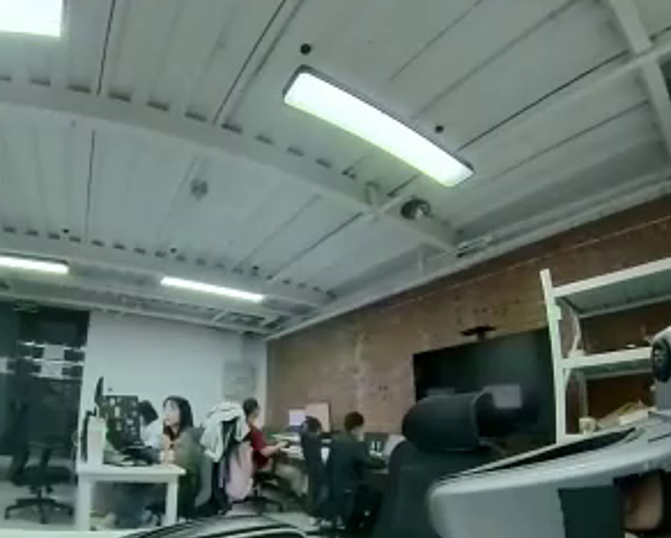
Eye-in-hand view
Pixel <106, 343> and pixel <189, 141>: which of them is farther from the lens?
Pixel <106, 343>
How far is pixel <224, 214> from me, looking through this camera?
About 3.11 m
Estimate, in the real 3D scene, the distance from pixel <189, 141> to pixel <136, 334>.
About 3.26 m
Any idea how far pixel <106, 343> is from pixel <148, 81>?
About 3.50 m
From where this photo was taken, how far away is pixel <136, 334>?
About 4.15 m
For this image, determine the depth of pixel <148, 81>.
About 1.78 m
